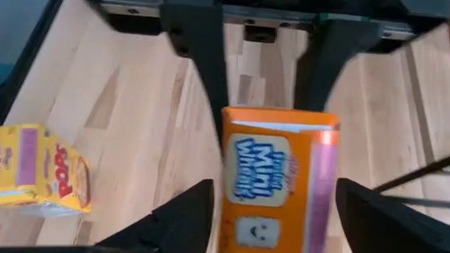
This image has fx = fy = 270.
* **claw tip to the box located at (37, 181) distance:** 9.5in
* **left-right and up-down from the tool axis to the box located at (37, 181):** left: 8.1in and down: 2.4in
